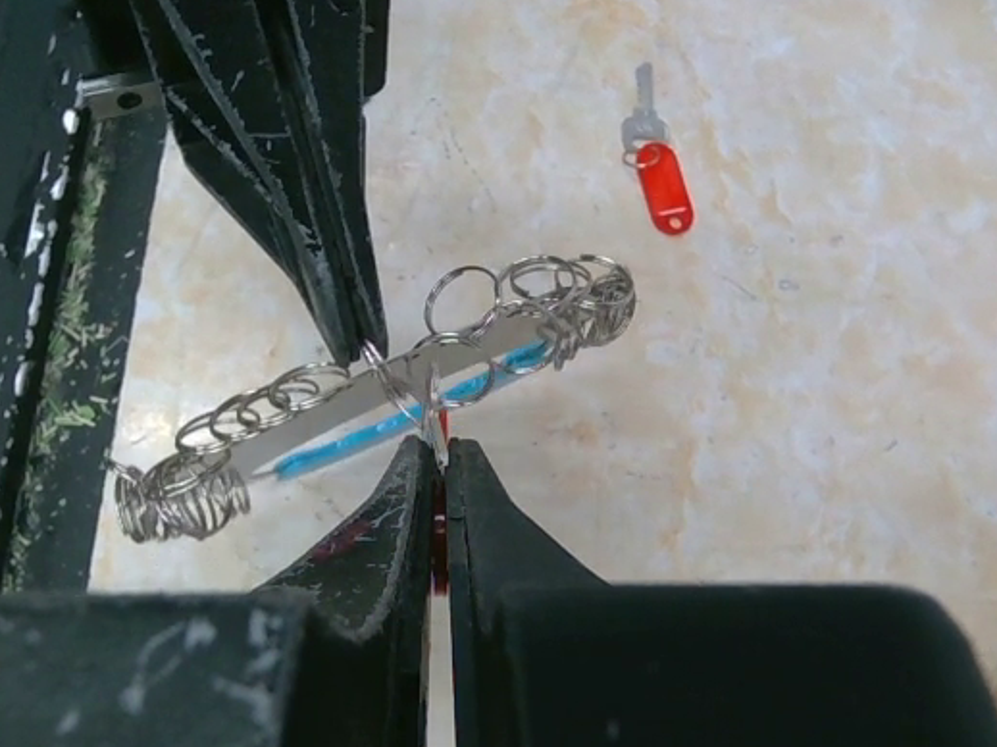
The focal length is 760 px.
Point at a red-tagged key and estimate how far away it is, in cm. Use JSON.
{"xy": [670, 208], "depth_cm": 37.4}
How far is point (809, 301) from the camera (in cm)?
37.2
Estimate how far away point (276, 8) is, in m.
0.15
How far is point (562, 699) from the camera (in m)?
0.03
